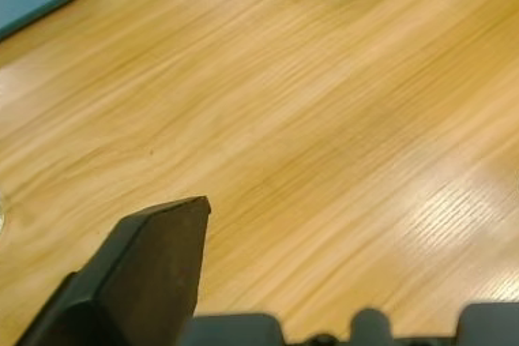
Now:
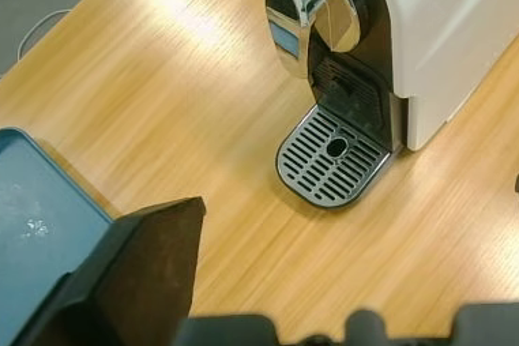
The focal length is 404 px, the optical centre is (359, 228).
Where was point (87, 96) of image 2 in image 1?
out of view
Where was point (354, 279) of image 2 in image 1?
[317, 52]
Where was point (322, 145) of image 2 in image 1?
out of view
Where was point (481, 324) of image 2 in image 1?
on the gripper
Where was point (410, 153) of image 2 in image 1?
out of view
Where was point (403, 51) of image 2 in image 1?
out of view
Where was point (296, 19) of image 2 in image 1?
out of view
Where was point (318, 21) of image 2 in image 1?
out of view
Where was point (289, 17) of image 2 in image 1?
out of view
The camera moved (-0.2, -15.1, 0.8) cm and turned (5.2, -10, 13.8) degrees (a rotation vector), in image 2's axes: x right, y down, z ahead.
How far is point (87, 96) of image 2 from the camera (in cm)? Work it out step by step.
In image 1: out of view, so can't triangulate
Estimated depth ≈ 41.7 cm
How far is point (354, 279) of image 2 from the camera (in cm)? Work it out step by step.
In image 1: (317, 52)
Lens distortion: small
Corrected for the turn = (317, 52) rotated by (-5.2, 10, -13.8) degrees = (353, 101)
Disparity in y = 101 - 279 = -178 px
Pixels from centre = 101 - 228 = -127 px
Depth = (focal length * move down - pixels from centre * move ahead) / disparity = (404 * (-15.1) - (-127) * 0.8) / (-178) = (-6100.4 - (-101.6)) / (-178) = -5998.8 / (-178) = 33.7 cm
